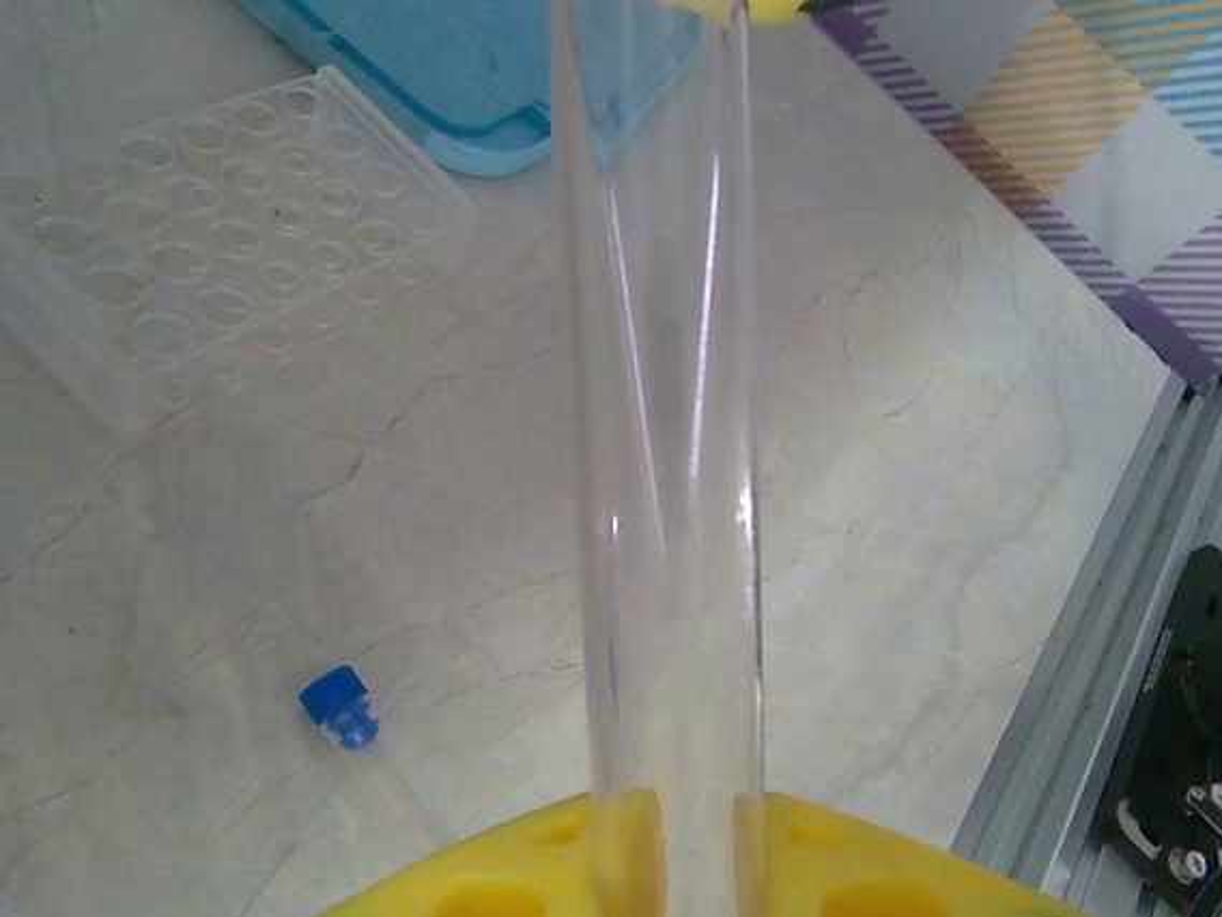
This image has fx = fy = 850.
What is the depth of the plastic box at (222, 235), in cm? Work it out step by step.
Physical span ≈ 8.0 cm
Opposite edges: (164, 124), (287, 360)
Span in the image = √((287 - 164)² + (360 - 124)²) = 266 px
Depth = focal length · physical span / span in the image = 850 · 8.0 / 266 = 25.6 cm
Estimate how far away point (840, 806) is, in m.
0.287
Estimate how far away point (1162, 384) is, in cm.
52.6
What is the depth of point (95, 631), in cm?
21.7
